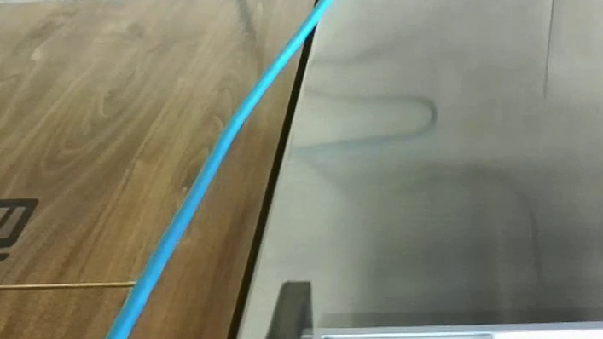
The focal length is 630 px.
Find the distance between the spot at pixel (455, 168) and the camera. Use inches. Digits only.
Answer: 16.3
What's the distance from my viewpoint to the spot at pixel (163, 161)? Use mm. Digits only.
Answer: 497
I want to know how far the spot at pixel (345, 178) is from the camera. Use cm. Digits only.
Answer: 42.3
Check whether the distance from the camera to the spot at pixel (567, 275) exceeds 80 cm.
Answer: no
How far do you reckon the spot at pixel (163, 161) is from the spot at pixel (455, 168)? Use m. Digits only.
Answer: 0.224
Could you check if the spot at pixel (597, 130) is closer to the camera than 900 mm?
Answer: yes
